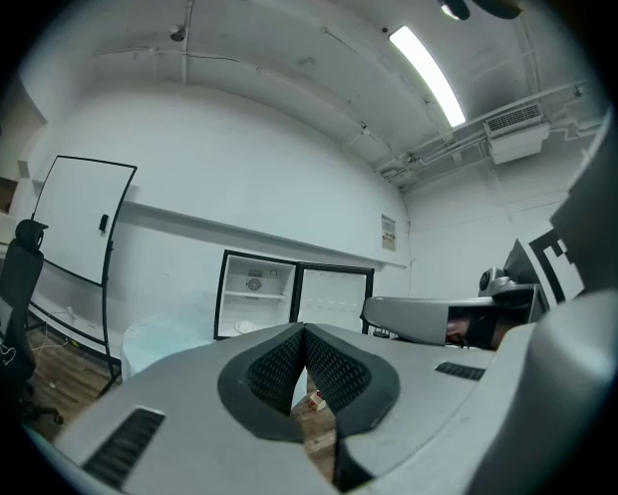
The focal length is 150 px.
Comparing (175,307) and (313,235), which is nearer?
(175,307)

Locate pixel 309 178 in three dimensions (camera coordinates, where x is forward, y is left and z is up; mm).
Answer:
(1605, -7, 783)

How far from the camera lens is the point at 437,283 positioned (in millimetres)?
1992

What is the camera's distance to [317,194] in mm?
1631

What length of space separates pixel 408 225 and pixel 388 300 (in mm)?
3243

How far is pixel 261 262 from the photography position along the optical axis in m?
0.798

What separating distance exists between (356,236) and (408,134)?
5.505ft

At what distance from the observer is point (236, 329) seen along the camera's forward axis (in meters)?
0.715

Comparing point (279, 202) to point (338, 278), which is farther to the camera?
point (279, 202)

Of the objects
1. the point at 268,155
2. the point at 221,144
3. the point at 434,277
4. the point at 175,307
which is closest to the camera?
the point at 175,307

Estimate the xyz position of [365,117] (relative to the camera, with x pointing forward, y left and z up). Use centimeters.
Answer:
(151.4, -73.2, 168.1)

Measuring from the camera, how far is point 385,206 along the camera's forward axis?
232.4cm

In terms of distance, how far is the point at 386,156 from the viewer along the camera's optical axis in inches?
80.35

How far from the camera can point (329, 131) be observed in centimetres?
178.1

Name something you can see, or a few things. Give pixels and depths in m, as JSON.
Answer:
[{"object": "plate", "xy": [244, 327], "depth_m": 0.740}, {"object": "fridge", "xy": [254, 288], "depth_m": 0.931}]

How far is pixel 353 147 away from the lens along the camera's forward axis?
1.999m

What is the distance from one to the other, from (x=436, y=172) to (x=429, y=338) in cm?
336.5

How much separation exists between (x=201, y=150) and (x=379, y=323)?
168.8 centimetres
